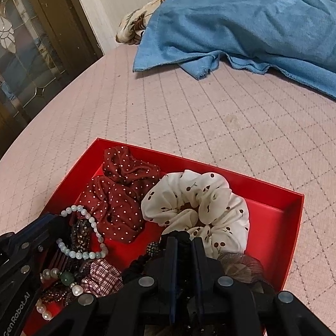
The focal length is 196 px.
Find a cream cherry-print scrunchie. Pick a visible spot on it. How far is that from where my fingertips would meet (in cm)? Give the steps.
Where the fingertips would meet: pixel (182, 246), depth ~ 12.9 cm
Cream cherry-print scrunchie: pixel (200, 208), depth ~ 15.4 cm
Ahead = object depth - fingertip depth = 15.4 - 12.9 = 2.5 cm
Right of the fingertips ~ 1.4 cm
Down from the fingertips ~ -2.4 cm
Total distance = sqrt(ahead**2 + right**2 + down**2) = sqrt(2.5**2 + 1.4**2 + (-2.4)**2) = 3.7 cm
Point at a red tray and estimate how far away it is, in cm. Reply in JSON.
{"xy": [296, 227], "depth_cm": 12.9}
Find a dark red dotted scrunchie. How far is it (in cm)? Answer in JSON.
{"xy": [117, 201], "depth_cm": 17.0}
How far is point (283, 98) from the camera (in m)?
0.257
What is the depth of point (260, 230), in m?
0.163
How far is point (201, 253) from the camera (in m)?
0.103
